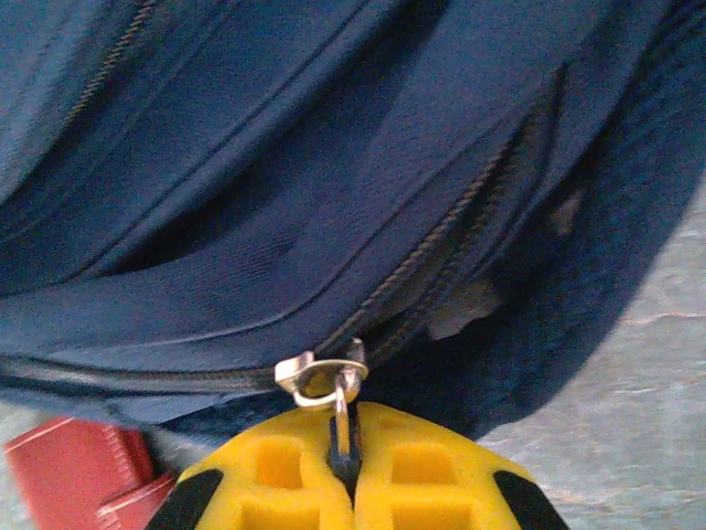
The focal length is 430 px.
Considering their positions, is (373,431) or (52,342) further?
(52,342)

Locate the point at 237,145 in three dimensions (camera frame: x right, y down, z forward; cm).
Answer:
(-2.8, -2.7, 10.0)

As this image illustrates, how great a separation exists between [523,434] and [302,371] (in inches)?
3.47

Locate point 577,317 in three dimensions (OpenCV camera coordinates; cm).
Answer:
(5.5, 1.4, 10.8)

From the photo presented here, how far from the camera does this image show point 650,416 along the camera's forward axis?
125 mm

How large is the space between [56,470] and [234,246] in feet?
0.55

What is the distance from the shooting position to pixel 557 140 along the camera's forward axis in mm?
103

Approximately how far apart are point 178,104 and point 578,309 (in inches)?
4.31

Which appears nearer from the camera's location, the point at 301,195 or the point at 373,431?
the point at 373,431

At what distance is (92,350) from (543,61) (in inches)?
4.45

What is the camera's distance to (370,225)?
8.7cm

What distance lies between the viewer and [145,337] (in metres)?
0.10

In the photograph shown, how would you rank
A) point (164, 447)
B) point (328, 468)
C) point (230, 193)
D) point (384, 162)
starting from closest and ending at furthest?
point (328, 468) → point (384, 162) → point (230, 193) → point (164, 447)

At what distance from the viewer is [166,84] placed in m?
0.10

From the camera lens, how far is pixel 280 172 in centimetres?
10.5

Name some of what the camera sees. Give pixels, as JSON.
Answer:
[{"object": "slider", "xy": [320, 373]}]

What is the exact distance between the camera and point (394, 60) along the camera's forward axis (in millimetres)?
97

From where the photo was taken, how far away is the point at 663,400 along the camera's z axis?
123 millimetres
